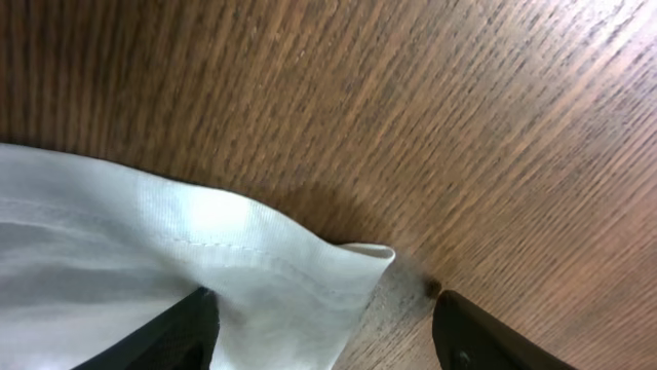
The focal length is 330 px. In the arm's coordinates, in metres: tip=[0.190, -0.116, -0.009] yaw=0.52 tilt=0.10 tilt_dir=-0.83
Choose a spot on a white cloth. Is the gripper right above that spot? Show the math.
White cloth: at (119, 236)
Going straight down, the gripper lands at: (324, 304)
Offset right in the image ~ -0.051 m
Offset up in the image ~ 0.026 m
Image right, in the arm's axes = (cos(yaw), sin(yaw)) = (cos(0.52), sin(0.52)) = (0.868, 0.497)
Image up, in the arm's axes = (-sin(yaw), cos(yaw)) = (-0.497, 0.868)
Move = offset right * image right + offset up * image up = -0.051 * (0.868, 0.497) + 0.026 * (-0.497, 0.868) = (-0.057, -0.003) m
Target = tip + move = (0.190, -0.116) + (-0.057, -0.003) = (0.133, -0.119) m
Distance to move = sqrt((-0.057)**2 + (-0.003)**2) = 0.057 m
Lined up (within 0.02 m)? 0.057 >= 0.02, so no
